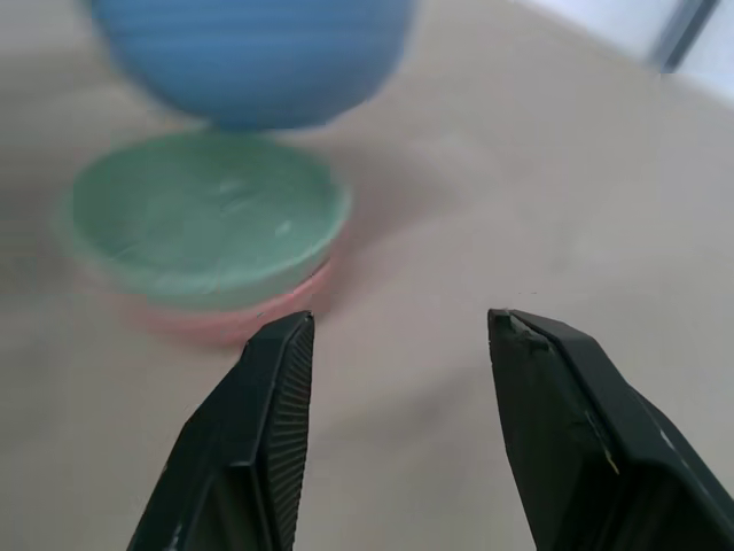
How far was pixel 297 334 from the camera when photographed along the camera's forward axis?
8.2 cm

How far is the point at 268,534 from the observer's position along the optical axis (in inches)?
2.52

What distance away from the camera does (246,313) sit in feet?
0.685

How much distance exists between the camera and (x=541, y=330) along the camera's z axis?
79 mm

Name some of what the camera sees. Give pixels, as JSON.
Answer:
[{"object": "pink bowl", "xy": [218, 324]}]

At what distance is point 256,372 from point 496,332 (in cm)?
5.2

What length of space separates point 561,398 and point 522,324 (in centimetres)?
2.4

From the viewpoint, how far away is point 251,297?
0.201m

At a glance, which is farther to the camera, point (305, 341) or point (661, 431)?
point (305, 341)

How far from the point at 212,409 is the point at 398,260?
246 mm

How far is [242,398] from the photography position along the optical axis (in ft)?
0.215

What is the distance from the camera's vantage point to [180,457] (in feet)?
0.193

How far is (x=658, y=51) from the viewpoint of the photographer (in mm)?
759

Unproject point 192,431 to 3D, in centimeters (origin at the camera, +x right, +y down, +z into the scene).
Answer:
(-2.3, 2.1, 6.2)

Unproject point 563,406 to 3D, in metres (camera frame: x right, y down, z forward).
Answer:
(0.029, 0.019, 0.064)

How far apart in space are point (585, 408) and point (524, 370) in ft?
0.052
